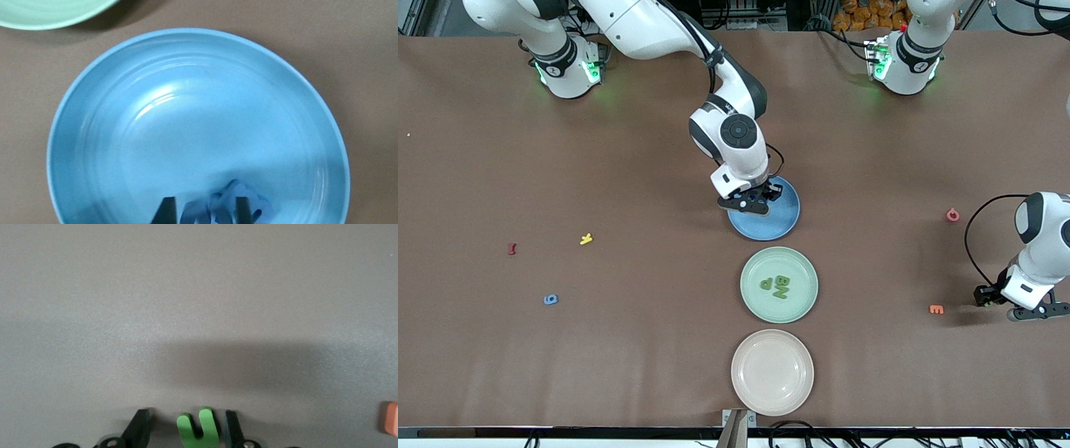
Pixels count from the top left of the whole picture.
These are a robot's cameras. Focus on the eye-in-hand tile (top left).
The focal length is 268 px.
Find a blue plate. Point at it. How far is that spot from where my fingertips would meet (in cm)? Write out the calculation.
Where the fingertips would meet: pixel (204, 209), depth ~ 16.4 cm
Blue plate: pixel (197, 84), depth ~ 17.9 cm
Ahead = object depth - fingertip depth = 17.9 - 16.4 = 1.5 cm
Right of the fingertips ~ -0.6 cm
Down from the fingertips ~ -7.9 cm
Total distance = sqrt(ahead**2 + right**2 + down**2) = sqrt(1.5**2 + (-0.6)**2 + (-7.9)**2) = 8.1 cm
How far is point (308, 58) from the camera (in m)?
0.177
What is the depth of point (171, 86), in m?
0.182
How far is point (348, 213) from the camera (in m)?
0.191
